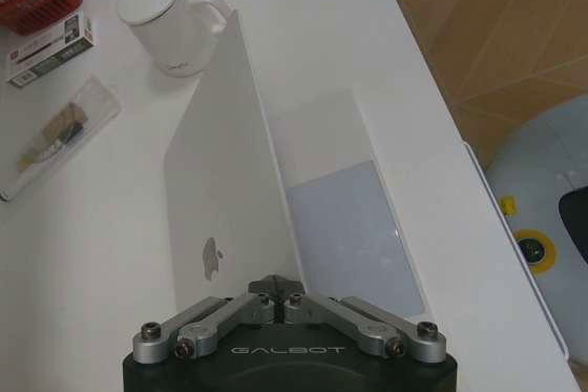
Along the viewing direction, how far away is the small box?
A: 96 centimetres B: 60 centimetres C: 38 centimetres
B: 60 centimetres
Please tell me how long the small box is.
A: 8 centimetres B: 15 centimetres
B: 15 centimetres
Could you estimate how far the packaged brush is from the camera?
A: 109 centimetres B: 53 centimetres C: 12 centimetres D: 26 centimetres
B: 53 centimetres
